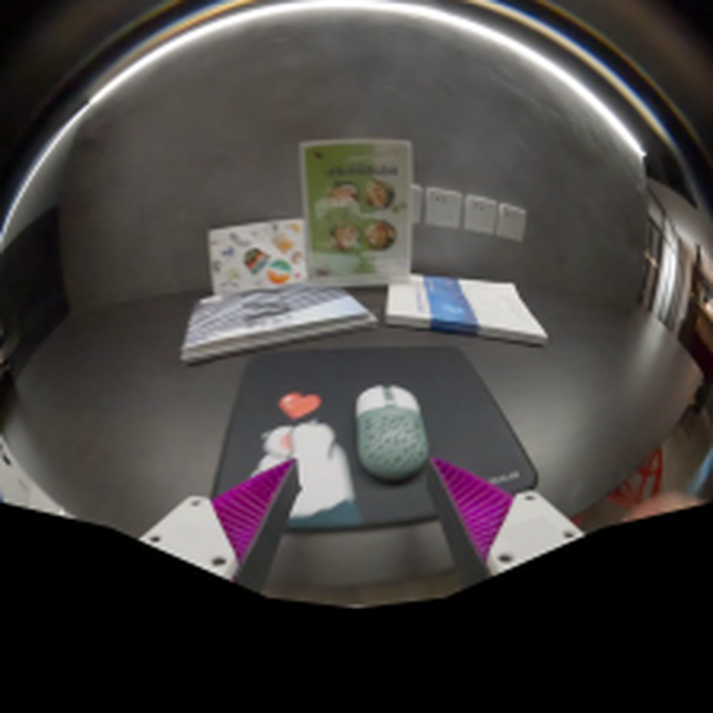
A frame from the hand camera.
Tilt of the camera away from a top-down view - 57 degrees
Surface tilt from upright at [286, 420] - 86 degrees
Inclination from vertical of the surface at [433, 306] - 88 degrees
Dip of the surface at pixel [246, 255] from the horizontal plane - 74 degrees
